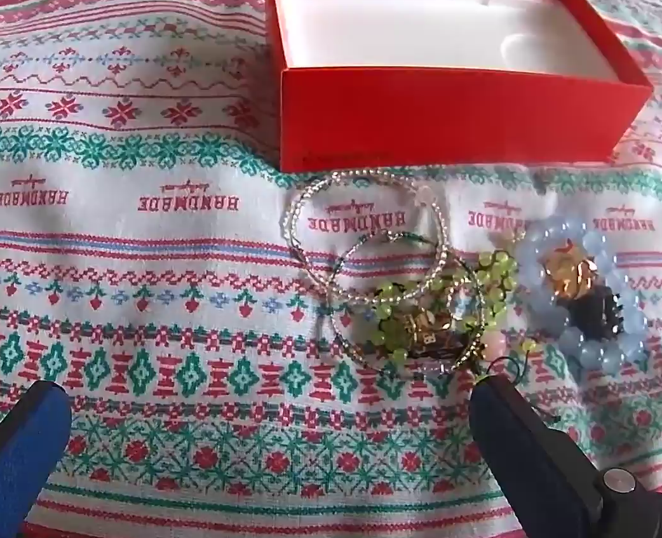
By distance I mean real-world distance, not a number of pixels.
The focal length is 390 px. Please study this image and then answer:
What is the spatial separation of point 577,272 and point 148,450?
0.187m

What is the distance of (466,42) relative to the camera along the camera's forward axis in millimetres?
200

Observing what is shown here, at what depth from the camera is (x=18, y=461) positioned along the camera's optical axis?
0.237 ft

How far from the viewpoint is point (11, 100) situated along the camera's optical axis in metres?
0.176

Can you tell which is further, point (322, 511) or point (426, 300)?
point (426, 300)

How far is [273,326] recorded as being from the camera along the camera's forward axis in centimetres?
16.7

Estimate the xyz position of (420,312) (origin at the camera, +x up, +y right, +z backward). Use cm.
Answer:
(-1.7, 3.4, -17.7)

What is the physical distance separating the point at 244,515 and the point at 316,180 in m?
0.136

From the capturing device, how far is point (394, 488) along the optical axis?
0.141 m

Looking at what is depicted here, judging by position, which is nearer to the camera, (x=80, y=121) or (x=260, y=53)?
(x=80, y=121)

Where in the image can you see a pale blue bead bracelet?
[589,312]

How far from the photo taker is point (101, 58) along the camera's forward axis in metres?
0.196

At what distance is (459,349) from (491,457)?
7.4 centimetres

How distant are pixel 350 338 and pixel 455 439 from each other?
5.4cm

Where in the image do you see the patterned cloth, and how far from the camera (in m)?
[81,256], 0.165 m

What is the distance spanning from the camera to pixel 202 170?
184mm

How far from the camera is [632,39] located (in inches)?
10.77

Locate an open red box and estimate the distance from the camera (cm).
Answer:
[450,123], 18.3 cm

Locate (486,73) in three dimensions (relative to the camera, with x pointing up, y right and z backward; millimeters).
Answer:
(72, 61, -159)

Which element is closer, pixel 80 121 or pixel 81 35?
pixel 80 121
